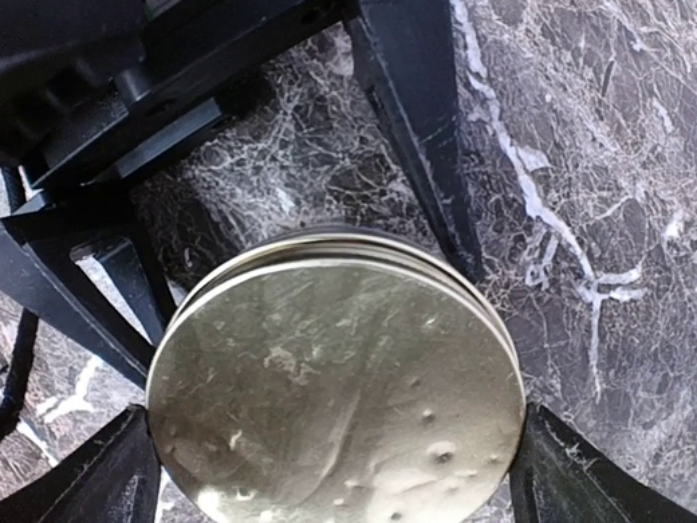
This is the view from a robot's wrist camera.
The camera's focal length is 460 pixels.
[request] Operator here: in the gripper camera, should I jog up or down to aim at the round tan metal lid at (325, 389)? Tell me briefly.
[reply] Direction: up.
